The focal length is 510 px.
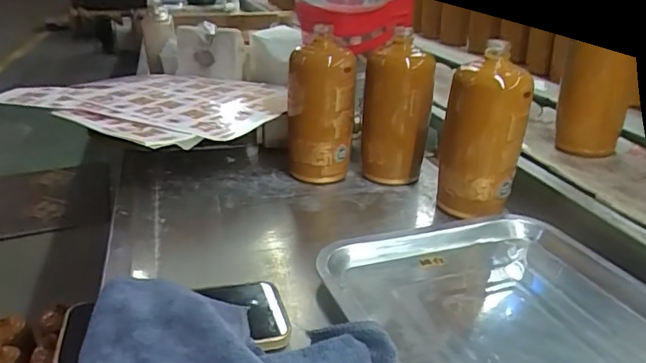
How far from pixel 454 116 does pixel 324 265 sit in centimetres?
26.0

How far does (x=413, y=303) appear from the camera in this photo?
43.5 centimetres

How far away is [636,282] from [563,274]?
59 mm

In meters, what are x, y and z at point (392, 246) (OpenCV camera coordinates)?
(0.068, 0.064, 0.496)

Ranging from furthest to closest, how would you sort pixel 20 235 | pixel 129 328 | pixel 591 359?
pixel 20 235
pixel 591 359
pixel 129 328

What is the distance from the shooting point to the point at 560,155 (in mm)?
724

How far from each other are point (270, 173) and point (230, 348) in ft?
1.365

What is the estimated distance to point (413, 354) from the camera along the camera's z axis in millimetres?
374

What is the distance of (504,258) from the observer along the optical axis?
19.97 inches

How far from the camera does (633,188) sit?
60.4 centimetres

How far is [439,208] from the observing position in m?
0.615

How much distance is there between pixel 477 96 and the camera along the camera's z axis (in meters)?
0.560

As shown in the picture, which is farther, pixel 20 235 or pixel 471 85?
pixel 20 235

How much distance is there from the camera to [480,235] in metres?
0.537

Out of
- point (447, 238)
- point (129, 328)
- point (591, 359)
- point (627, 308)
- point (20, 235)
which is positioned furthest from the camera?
point (20, 235)

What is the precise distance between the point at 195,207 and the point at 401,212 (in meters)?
0.237

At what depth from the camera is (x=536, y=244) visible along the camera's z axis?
0.526 meters

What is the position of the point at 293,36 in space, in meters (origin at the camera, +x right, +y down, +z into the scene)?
(-0.058, -0.285, 0.999)

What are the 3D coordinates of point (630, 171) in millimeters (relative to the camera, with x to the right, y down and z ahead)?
(400, -13, 661)

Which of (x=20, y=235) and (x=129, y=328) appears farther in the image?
(x=20, y=235)

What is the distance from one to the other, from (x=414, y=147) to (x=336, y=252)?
0.251m

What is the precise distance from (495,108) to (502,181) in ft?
0.264

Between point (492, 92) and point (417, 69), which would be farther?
point (417, 69)
